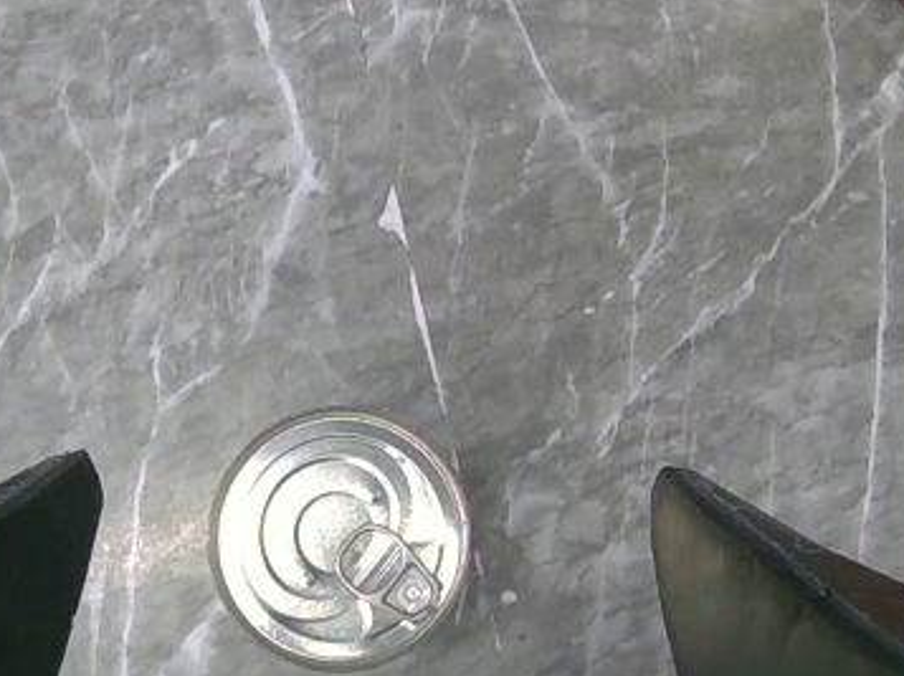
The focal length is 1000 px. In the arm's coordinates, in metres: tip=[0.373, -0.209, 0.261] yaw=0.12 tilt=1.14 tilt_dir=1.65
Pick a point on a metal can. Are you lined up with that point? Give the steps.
Metal can: at (338, 520)
Spot straight below the gripper: (351, 552)
Error right in the picture ≈ -0.004 m
Error up in the picture ≈ 0.010 m
Picture right, in the arm's axes = (cos(yaw), sin(yaw)) = (cos(0.12), sin(0.12)) = (0.993, 0.120)
Picture up, in the arm's axes = (-sin(yaw), cos(yaw)) = (-0.120, 0.993)
Move = error right × picture right + error up × picture up = -0.004 × (0.993, 0.120) + 0.010 × (-0.120, 0.993) = (-0.005, 0.009) m
Target = tip + move = (0.373, -0.209) + (-0.005, 0.009) = (0.368, -0.200) m
Length of the move = √((-0.005)² + 0.009²) = 0.010 m
Lined up (within 0.02 m)? 0.010 < 0.02, so yes
